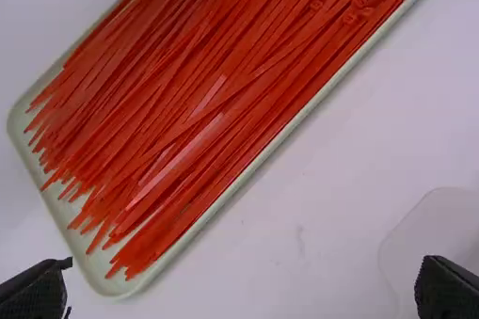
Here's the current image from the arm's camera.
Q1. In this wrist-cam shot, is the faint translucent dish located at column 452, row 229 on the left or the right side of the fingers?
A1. Right, as far as I can tell.

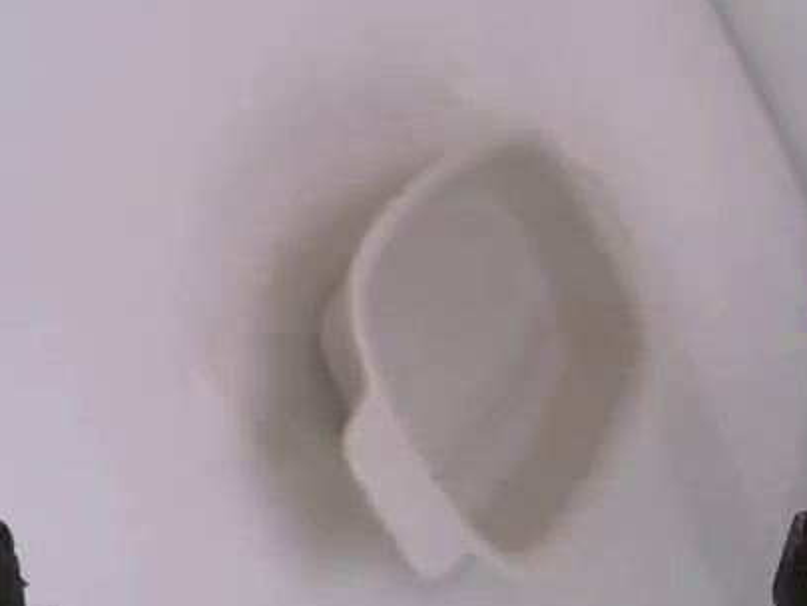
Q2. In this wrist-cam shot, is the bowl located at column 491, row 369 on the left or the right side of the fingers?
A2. Right, as far as I can tell.

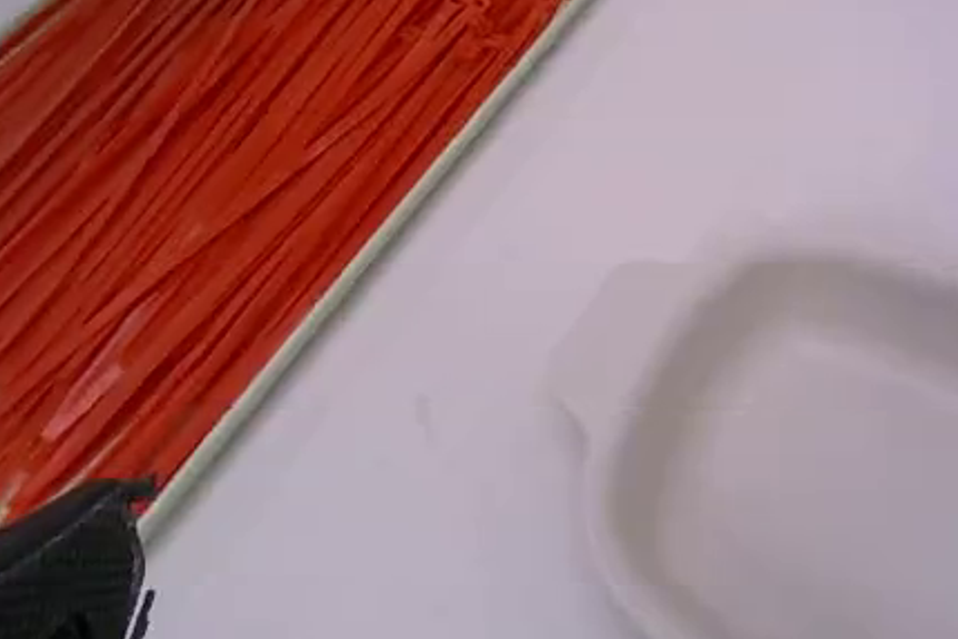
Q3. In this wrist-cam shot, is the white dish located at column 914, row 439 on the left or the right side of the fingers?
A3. Right, as far as I can tell.

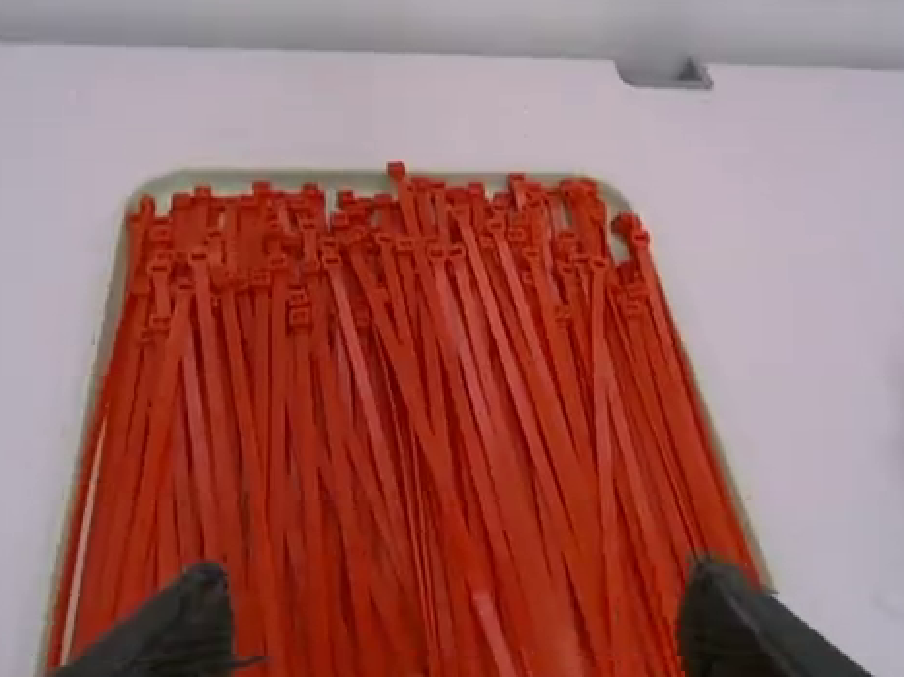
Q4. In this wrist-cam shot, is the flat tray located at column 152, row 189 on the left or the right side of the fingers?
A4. Left, as far as I can tell.

